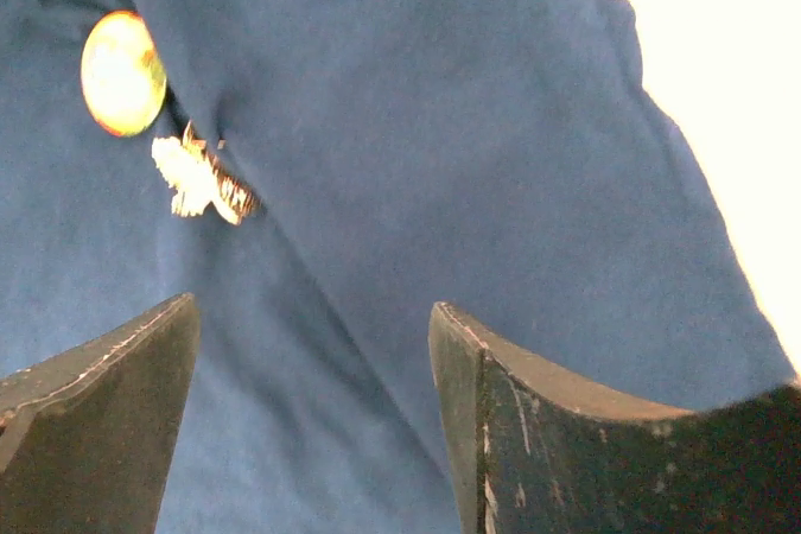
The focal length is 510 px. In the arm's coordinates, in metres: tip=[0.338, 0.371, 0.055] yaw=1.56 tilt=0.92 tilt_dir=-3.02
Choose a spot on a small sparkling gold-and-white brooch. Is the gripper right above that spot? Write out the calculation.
Small sparkling gold-and-white brooch: at (191, 171)
Where the gripper would land: (332, 299)
Gap right in the picture ~ -0.043 m
Gap up in the picture ~ 0.045 m
Picture right, in the arm's axes = (cos(yaw), sin(yaw)) = (cos(1.56), sin(1.56)) = (0.011, 1.000)
Picture up, in the arm's axes = (-sin(yaw), cos(yaw)) = (-1.000, 0.011)
Move = gap right * picture right + gap up * picture up = -0.043 * (0.011, 1.000) + 0.045 * (-1.000, 0.011) = (-0.045, -0.043) m
Goal = tip + move = (0.338, 0.371) + (-0.045, -0.043) = (0.293, 0.328) m
Distance to move = sqrt((-0.045)**2 + (-0.043)**2) = 0.062 m
Lined up (within 0.02 m)? 0.062 >= 0.02, so no
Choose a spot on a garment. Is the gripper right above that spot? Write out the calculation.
Garment: at (461, 157)
Where the gripper would land: (332, 299)
Gap right in the picture ~ 0.046 m
Gap up in the picture ~ 0.050 m
Picture right, in the arm's axes = (cos(yaw), sin(yaw)) = (cos(1.56), sin(1.56)) = (0.011, 1.000)
Picture up, in the arm's axes = (-sin(yaw), cos(yaw)) = (-1.000, 0.011)
Move = gap right * picture right + gap up * picture up = 0.046 * (0.011, 1.000) + 0.050 * (-1.000, 0.011) = (-0.049, 0.047) m
Goal = tip + move = (0.338, 0.371) + (-0.049, 0.047) = (0.289, 0.418) m
Distance to move = sqrt((-0.049)**2 + 0.047**2) = 0.068 m
Lined up (within 0.02 m)? 0.068 >= 0.02, so no
